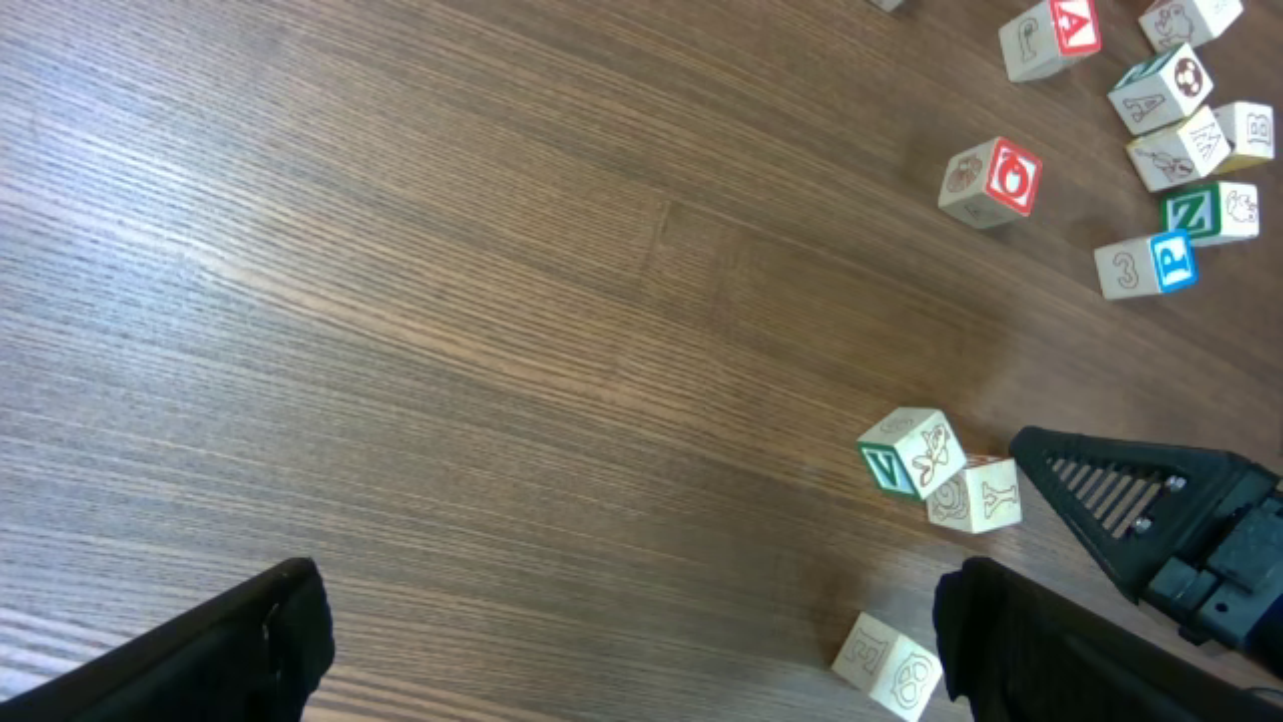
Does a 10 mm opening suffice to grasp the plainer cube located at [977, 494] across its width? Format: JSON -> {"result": false}
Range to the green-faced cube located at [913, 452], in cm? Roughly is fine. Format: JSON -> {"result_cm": 28}
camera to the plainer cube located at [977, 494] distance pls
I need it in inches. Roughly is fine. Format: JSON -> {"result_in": 12}
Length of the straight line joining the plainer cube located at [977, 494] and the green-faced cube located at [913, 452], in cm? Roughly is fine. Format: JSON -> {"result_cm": 4}
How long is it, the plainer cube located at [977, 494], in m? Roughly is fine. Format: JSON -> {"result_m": 0.04}
